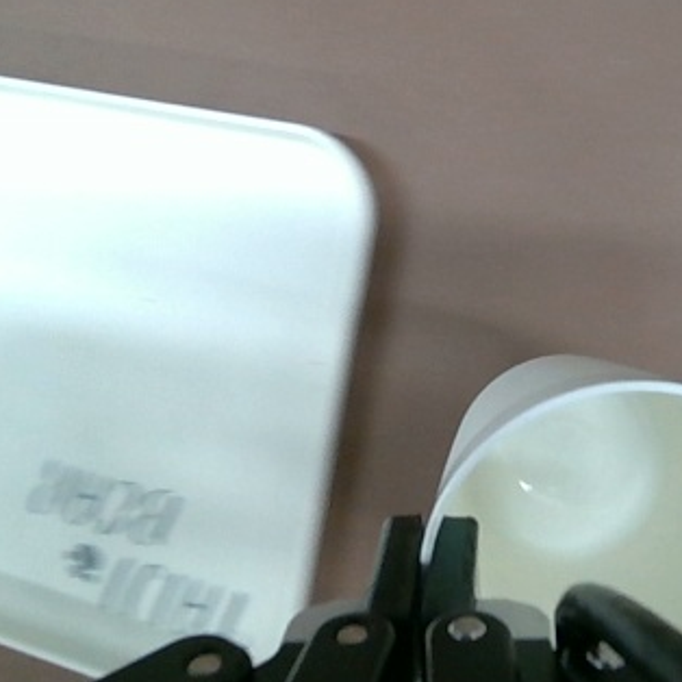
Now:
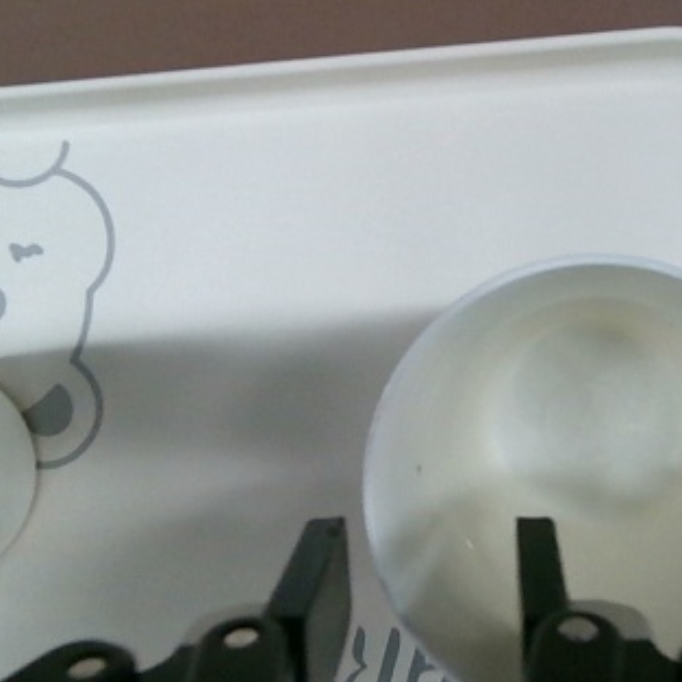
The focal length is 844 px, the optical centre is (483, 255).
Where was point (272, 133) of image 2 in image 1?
[73, 130]
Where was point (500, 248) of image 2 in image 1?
[185, 245]
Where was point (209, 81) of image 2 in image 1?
[40, 86]
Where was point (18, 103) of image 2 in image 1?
out of view
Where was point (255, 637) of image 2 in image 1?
on the gripper
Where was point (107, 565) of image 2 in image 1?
out of view
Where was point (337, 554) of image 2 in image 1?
on the gripper
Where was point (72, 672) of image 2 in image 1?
on the gripper
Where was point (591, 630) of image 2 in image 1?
on the gripper
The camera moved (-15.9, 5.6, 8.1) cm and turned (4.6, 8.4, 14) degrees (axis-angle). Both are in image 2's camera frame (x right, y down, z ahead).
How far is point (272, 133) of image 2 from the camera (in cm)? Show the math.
Same point in image 1: (73, 130)
Lens distortion: small
Corrected for the turn = (73, 130) rotated by (-4.6, -8.4, -14) degrees = (-102, 317)
Shift in x = -102 - 272 = -374 px
Pixels from centre = -102 - 483 = -585 px
Depth = (focal length * move right - pixels from centre * move ahead) / shift = (844 * (-15.9) - (-585) * 8.1) / (-374) = (-13419.6 - (-4738.5)) / (-374) = -8681.1 / (-374) = 23.2 cm
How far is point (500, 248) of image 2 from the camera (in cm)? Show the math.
Same point in image 1: (185, 245)
Lens distortion: small
Corrected for the turn = (185, 245) rotated by (-4.6, -8.4, -14) degrees = (52, 407)
Shift in x = 52 - 500 = -448 px
Pixels from centre = 52 - 483 = -431 px
Depth = (focal length * move right - pixels from centre * move ahead) / shift = (844 * (-15.9) - (-431) * 8.1) / (-448) = (-13419.6 - (-3491.1)) / (-448) = -9928.5 / (-448) = 22.2 cm
